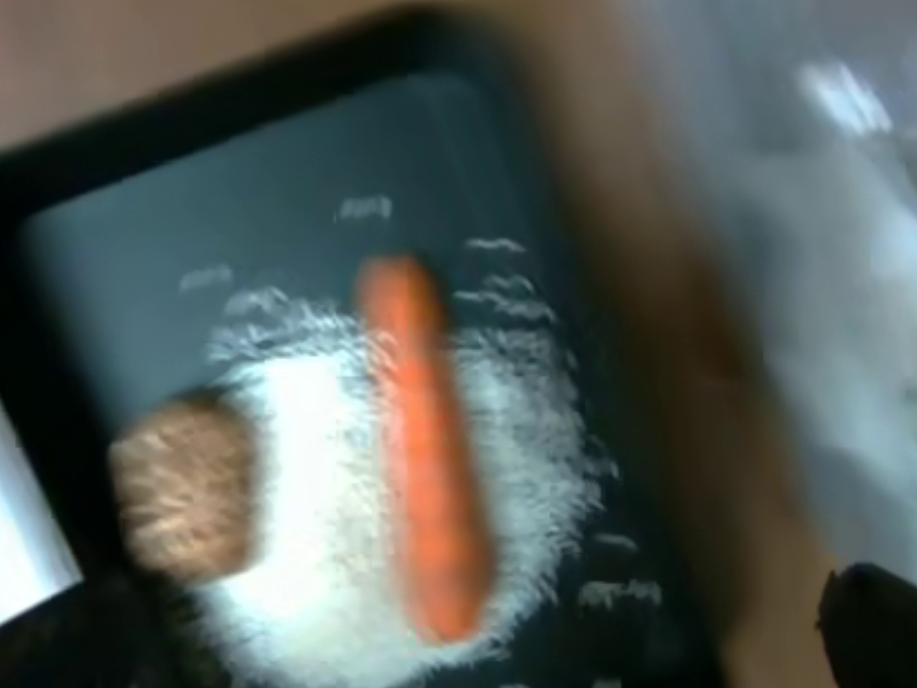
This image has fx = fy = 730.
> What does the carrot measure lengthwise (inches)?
5.3 inches
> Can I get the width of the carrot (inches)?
1.2 inches
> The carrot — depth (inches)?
9.7 inches
